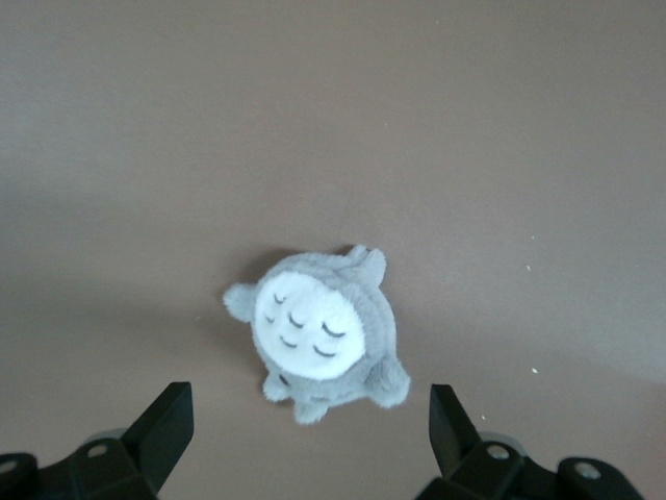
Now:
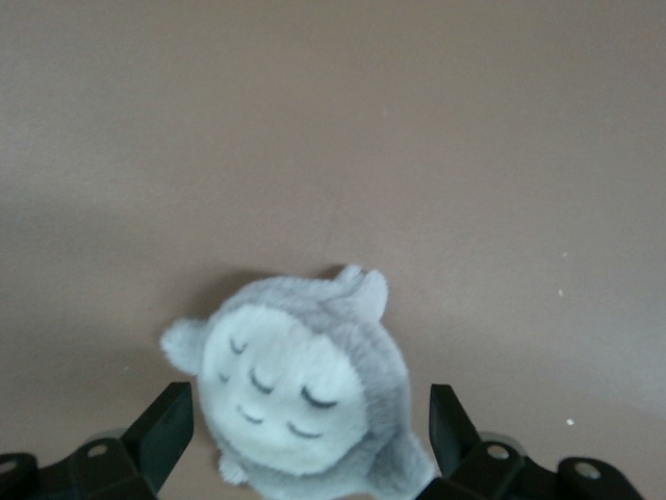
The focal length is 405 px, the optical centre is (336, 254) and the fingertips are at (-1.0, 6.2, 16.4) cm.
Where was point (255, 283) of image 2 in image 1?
[290, 257]
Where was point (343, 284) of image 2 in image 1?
[352, 258]
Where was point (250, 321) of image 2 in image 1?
[287, 282]
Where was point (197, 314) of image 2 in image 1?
[246, 280]
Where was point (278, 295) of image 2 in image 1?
[306, 265]
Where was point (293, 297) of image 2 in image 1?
[316, 266]
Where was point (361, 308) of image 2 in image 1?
[364, 275]
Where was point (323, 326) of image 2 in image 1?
[336, 285]
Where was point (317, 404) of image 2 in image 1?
[332, 335]
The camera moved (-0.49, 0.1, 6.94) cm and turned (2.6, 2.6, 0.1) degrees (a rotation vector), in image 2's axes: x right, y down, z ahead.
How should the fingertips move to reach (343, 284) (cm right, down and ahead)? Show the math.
Same point in image 1: (352, 258)
Lens distortion: small
Corrected for the turn = (352, 258) rotated by (-2.6, -2.6, -0.1) degrees = (334, 276)
Parallax in x = 334 - 343 = -9 px, too small to triangulate
Depth by eye: about 19.8 cm
Right of the camera = (x - centre x) * depth / focal length = (343 - 336) * 19.8 / 405 = 0.3 cm
Down from the camera = (y - centre y) * depth / focal length = (284 - 254) * 19.8 / 405 = 1.5 cm
From the fingertips = (right, down, depth) - fingertips = (0.3, 1.5, 19.8) - (-1.0, 6.2, 16.4) = (1.3, -4.7, 3.4) cm
Between the fingers? no
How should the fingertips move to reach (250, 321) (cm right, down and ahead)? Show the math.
Same point in image 1: (287, 282)
Lens distortion: small
Corrected for the turn = (287, 282) rotated by (-2.6, -2.6, -0.1) degrees = (268, 301)
Parallax in y = 301 - 321 = -20 px
Pixels from centre = 301 - 254 = 47 px
Depth = (focal length * move down - pixels from centre * move ahead) / parallax = (405 * 0.1 - 47 * 6.94) / (-20) = (40.5 - 326.18) / (-20) = -285.68 / (-20) = 14.3 cm
Right of the camera = (x - centre x) * depth / focal length = (250 - 336) * 14.3 / 405 = -3.0 cm
Down from the camera = (y - centre y) * depth / focal length = (321 - 254) * 14.3 / 405 = 2.4 cm
From the fingertips = (right, down, depth) - fingertips = (-3.0, 2.4, 14.3) - (-1.0, 6.2, 16.4) = (-2.0, -3.8, -2.1) cm
Between the fingers? no
